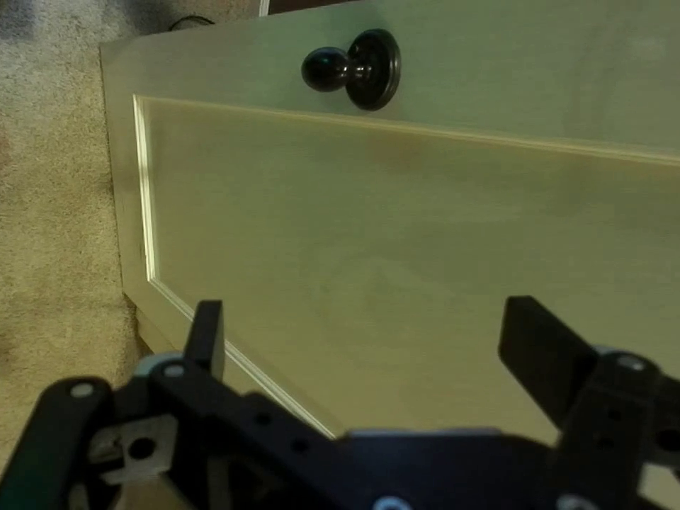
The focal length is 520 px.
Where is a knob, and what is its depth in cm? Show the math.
Location: (362, 69)
Opposite edges: (317, 90), (399, 59)
Apparent size = sqrt((399 - 317)^2 + (90 - 59)^2) = 88 px
Real size: about 7.9 cm
Depth = focal length * real size / apparent size = 520 * 7.9 / 88 = 46.7 cm
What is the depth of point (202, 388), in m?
0.109
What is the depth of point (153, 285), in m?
1.193
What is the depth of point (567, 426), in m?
0.091
